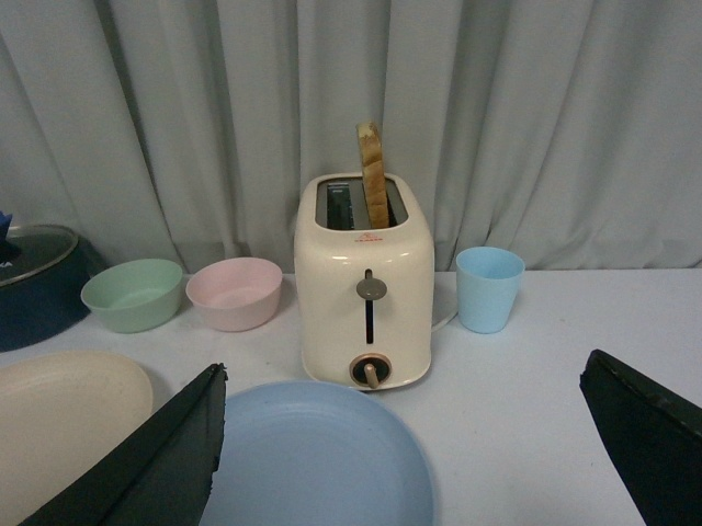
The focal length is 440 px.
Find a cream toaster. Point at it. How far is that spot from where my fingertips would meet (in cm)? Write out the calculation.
Where the fingertips would meet: at (385, 366), depth ≈ 10.0 cm
Cream toaster: at (364, 278), depth ≈ 35.5 cm
Forward = object depth - fingertip depth = 35.5 - 10.0 = 25.5 cm
Right of the fingertips ≈ 0.3 cm
Down from the fingertips ≈ -1.4 cm
Distance = √(forward² + right² + down²) = √(25.5² + 0.3² + (-1.4)²) = 25.5 cm
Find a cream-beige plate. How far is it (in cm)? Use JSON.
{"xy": [71, 404], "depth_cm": 42.6}
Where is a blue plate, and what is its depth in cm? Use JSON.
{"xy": [315, 454], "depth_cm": 37.0}
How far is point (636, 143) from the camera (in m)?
0.512
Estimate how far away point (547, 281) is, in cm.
61.4
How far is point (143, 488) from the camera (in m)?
0.071
